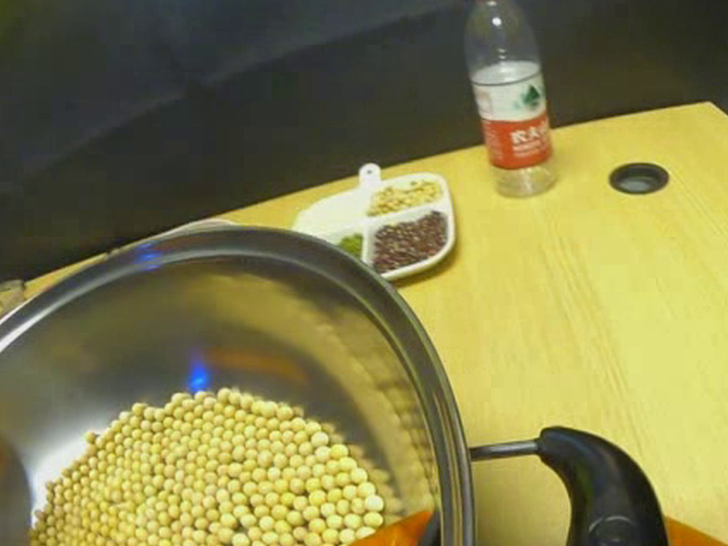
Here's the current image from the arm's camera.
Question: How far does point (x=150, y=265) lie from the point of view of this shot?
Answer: Approx. 23.2 cm.

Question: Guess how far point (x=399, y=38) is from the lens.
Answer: Approx. 52.9 cm.

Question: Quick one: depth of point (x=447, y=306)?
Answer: Approx. 40.7 cm.

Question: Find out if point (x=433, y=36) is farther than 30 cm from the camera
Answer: Yes.

